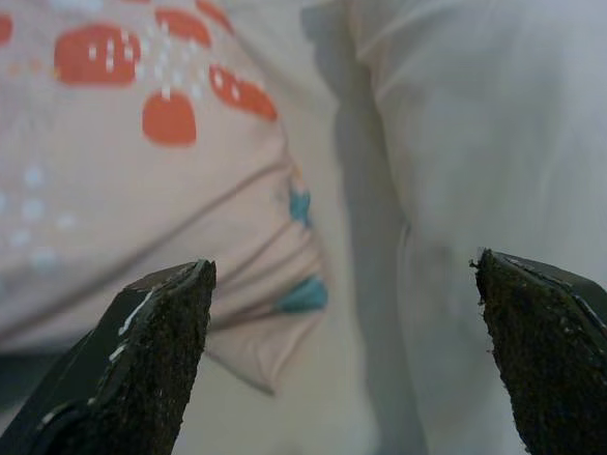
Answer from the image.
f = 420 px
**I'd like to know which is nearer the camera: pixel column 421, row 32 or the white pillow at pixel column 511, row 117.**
white pillow at pixel column 511, row 117

